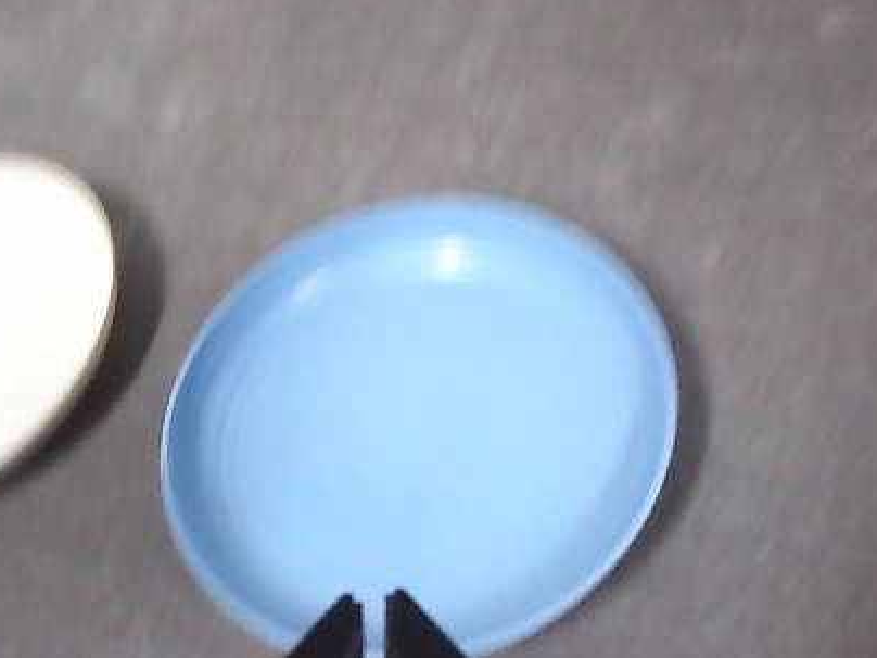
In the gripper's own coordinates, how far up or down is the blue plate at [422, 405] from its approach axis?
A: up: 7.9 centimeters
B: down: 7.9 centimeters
B
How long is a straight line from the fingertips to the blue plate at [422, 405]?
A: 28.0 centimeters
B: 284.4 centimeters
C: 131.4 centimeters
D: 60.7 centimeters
A
